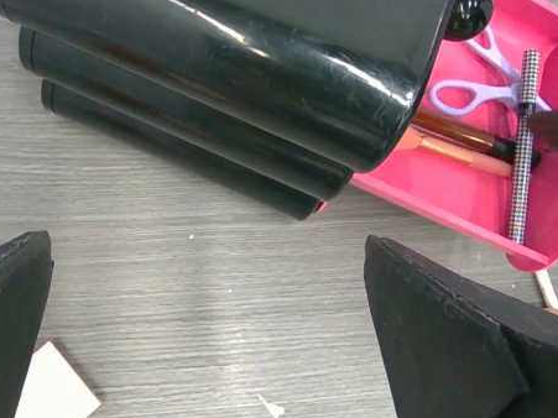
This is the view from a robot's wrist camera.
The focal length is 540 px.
Q: How much further from the lens than the surface at <85, 40> is the surface at <240, 147> (centimetres)?
A: 7.0
Q: How far does the surface at <171, 167> lie from the point of view of this shot (centimetres)?
A: 37.8
Q: Work out whether the surface at <537, 203> or the surface at <302, 50> is the more distant one.
A: surface at <537, 203>
Q: In three-dimensional space, how far apart are the surface at <85, 40> and the surface at <302, 50> (centimetres)?
A: 9.3
Q: Please identify which of the surface at <281, 66> and the surface at <177, 137> is nearest the camera.
A: surface at <281, 66>
